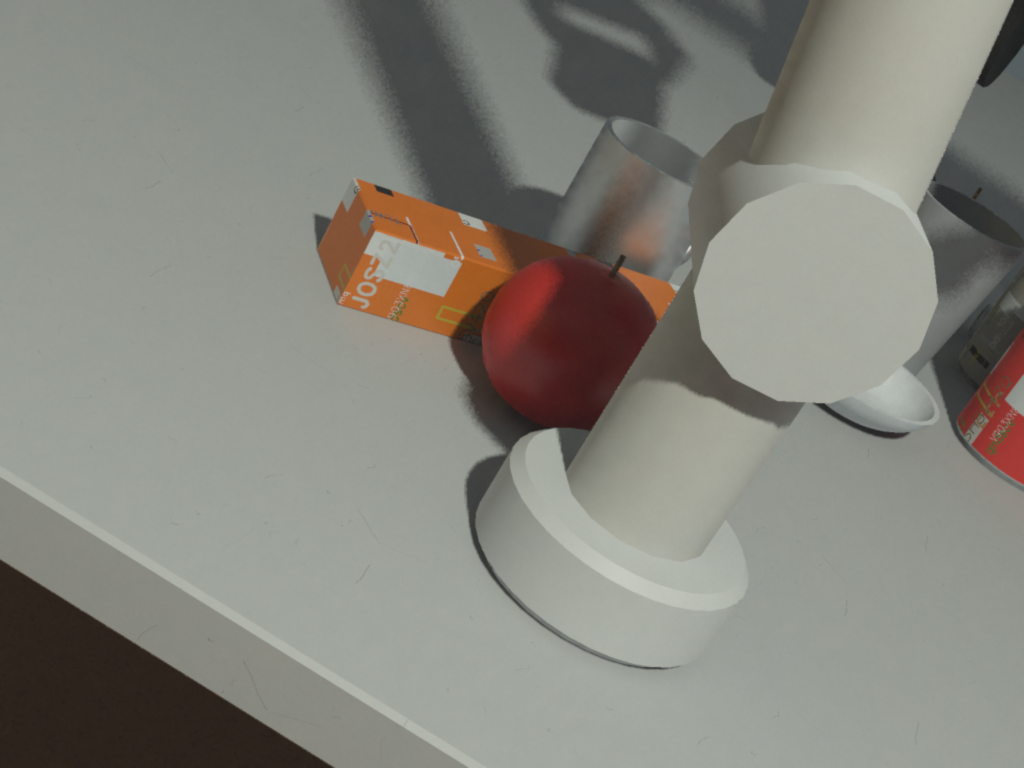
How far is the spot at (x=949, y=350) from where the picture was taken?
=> roughly 1.061 m
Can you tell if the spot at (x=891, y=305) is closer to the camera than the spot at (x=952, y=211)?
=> yes
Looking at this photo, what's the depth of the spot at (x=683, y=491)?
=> roughly 0.561 m
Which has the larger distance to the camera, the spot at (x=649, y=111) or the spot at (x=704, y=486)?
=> the spot at (x=649, y=111)
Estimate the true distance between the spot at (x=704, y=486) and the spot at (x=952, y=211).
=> roughly 0.475 m
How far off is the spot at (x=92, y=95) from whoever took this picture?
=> roughly 0.751 m
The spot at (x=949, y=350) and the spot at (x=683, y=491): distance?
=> roughly 0.549 m
